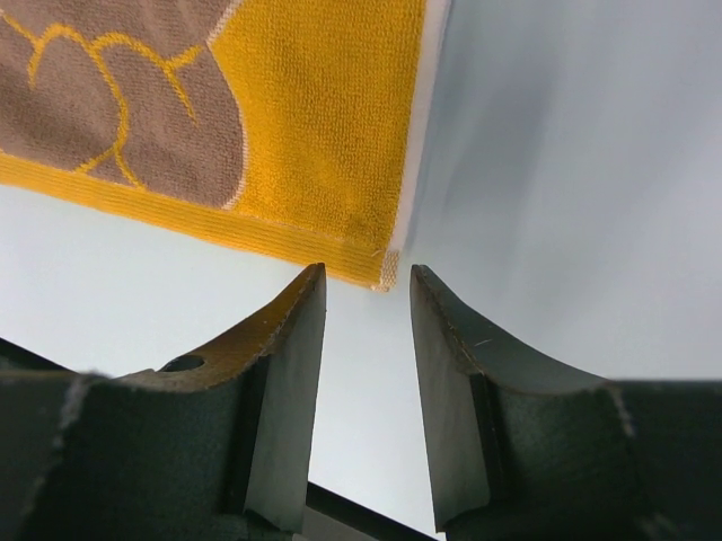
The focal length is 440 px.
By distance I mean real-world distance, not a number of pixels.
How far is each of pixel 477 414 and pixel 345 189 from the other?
117mm

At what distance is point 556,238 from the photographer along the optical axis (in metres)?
0.156

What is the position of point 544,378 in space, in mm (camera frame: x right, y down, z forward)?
(28, 18, 64)

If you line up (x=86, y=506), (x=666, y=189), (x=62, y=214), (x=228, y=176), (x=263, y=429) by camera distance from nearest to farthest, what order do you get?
(x=86, y=506)
(x=263, y=429)
(x=666, y=189)
(x=228, y=176)
(x=62, y=214)

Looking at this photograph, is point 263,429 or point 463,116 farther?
point 463,116

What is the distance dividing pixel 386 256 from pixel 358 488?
0.144 meters

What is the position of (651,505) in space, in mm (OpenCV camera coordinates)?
(20, 17, 28)

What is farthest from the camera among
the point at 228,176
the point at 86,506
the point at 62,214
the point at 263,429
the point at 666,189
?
the point at 62,214

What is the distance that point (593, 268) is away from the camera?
155 millimetres

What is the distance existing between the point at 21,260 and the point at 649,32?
1.142 ft

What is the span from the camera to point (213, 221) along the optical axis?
0.636 feet

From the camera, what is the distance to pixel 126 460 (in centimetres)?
3.9

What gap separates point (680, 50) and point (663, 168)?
3.5cm

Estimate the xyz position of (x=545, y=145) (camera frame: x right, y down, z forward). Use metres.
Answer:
(0.064, -0.039, 0.148)

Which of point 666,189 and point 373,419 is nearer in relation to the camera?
point 666,189

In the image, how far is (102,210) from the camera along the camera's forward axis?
0.216m

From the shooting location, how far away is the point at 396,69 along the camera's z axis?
0.462 feet

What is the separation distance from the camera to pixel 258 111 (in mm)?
160

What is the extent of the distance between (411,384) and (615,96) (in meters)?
0.141

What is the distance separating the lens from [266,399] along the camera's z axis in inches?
2.85

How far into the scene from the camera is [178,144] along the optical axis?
0.585ft

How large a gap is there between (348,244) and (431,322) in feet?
0.253

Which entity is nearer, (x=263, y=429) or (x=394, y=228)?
(x=263, y=429)
